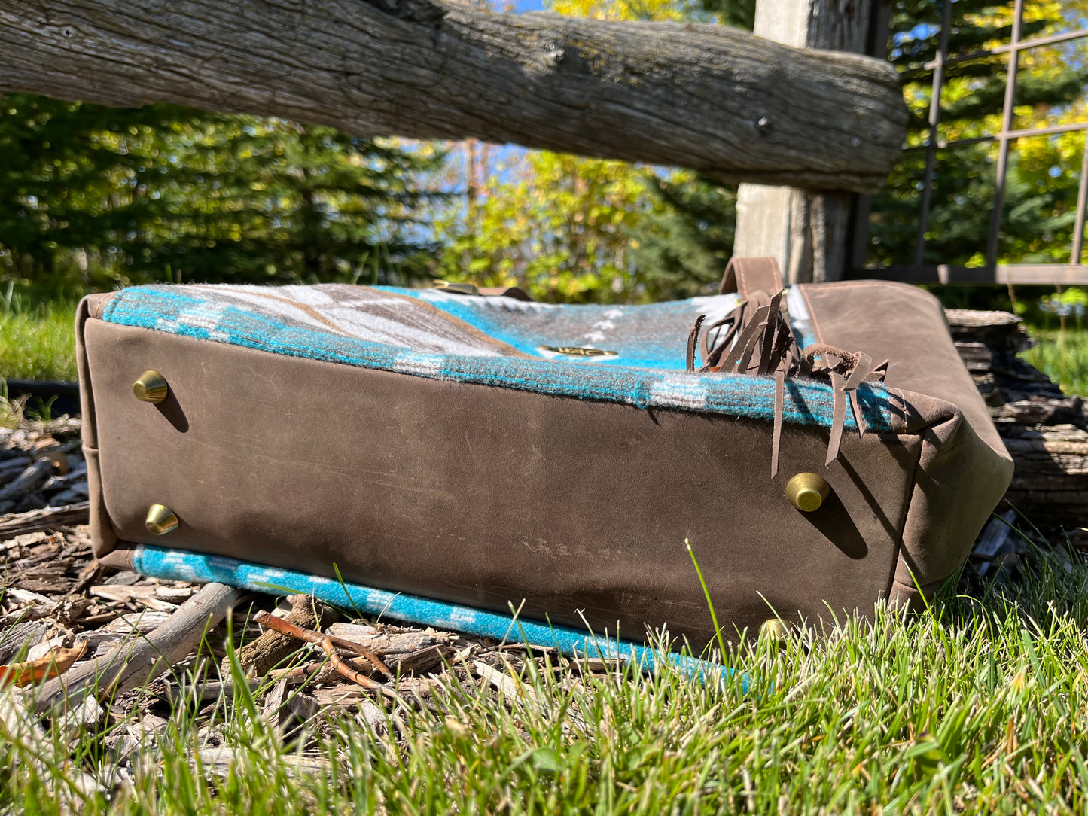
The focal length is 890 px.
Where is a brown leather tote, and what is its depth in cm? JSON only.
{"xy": [547, 442], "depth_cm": 38.5}
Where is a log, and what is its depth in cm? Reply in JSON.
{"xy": [139, 653], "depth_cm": 37.3}
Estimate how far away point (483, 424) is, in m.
0.39
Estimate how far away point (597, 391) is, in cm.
37.5
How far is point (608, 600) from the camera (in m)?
0.40
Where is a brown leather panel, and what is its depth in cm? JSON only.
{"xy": [489, 491], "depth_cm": 39.5}
